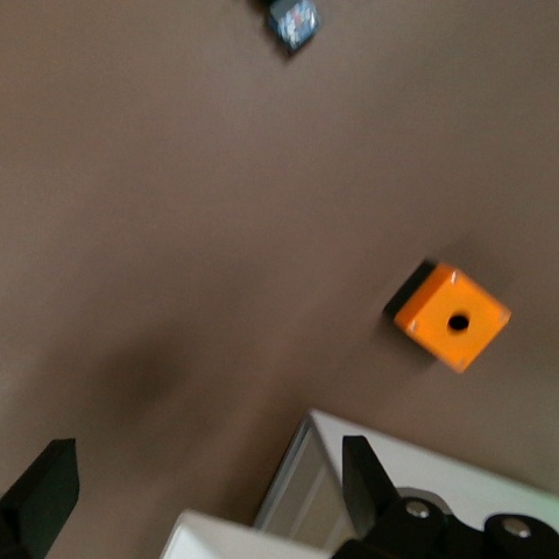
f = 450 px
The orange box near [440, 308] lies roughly 33.5 cm from the fingertips.
